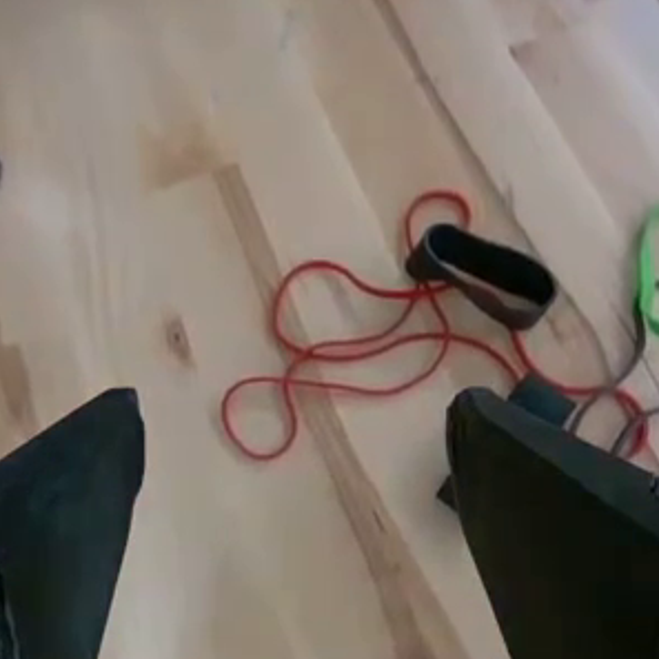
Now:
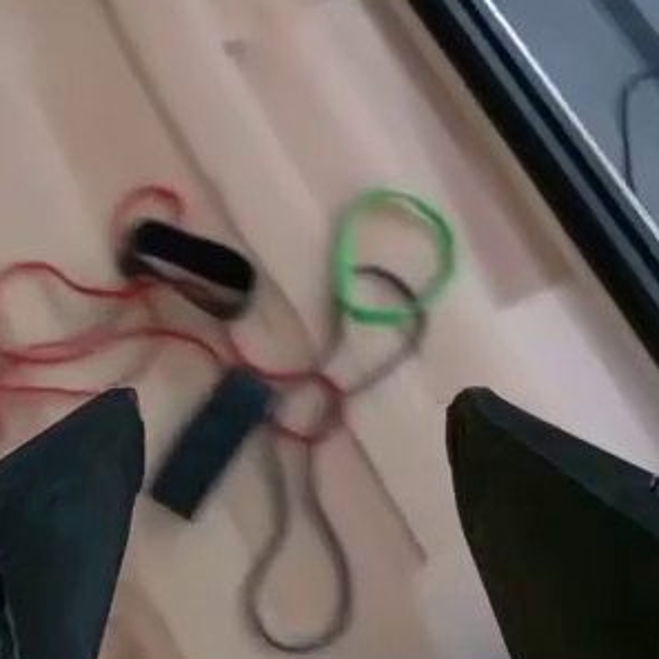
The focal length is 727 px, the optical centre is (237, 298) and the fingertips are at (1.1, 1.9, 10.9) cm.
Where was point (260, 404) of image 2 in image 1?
[561, 417]
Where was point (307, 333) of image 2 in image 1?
[601, 347]
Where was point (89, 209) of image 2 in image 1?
[377, 212]
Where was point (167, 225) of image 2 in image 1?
[456, 230]
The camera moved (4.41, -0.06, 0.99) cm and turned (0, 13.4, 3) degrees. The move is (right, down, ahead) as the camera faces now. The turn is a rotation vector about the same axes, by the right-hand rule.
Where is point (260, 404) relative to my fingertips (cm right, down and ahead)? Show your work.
In image 1: (561, 417)
Lens distortion: small
Corrected for the turn = (561, 417) rotated by (0, -13.4, -3) degrees = (379, 397)
Disparity in x = 379 - 260 = 119 px
Pixels from centre = 379 - 237 = 142 px
Depth = (focal length * move right - pixels from centre * move ahead) / disparity = (727 * 4.41 - 142 * 0.99) / 119 = (3206.07 - 140.58) / 119 = 3065.49 / 119 = 25.8 cm
Right of the camera = (x - centre x) * depth / focal length = (260 - 237) * 25.8 / 727 = 0.8 cm
Down from the camera = (y - centre y) * depth / focal length = (404 - 298) * 25.8 / 727 = 3.8 cm
From the fingertips = (right, down, depth) - fingertips = (0.8, 3.8, 25.8) - (1.1, 1.9, 10.9) = (-0.3, 1.9, 14.9) cm
Between the fingers? no
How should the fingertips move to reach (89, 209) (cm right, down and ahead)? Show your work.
In image 1: (377, 212)
Lens distortion: small
Corrected for the turn = (377, 212) rotated by (0, -13.4, -3) degrees = (201, 211)
Disparity in x = 201 - 89 = 112 px
Pixels from centre = 201 - 237 = -36 px
Depth = (focal length * move right - pixels from centre * move ahead) / disparity = (727 * 4.41 - (-36) * 0.99) / 112 = (3206.07 - (-35.64)) / 112 = 3241.71 / 112 = 28.9 cm
Right of the camera = (x - centre x) * depth / focal length = (89 - 237) * 28.9 / 727 = -5.9 cm
Down from the camera = (y - centre y) * depth / focal length = (209 - 298) * 28.9 / 727 = -3.5 cm
From the fingertips = (right, down, depth) - fingertips = (-5.9, -3.5, 28.9) - (1.1, 1.9, 10.9) = (-7.0, -5.4, 18.0) cm
Between the fingers? no
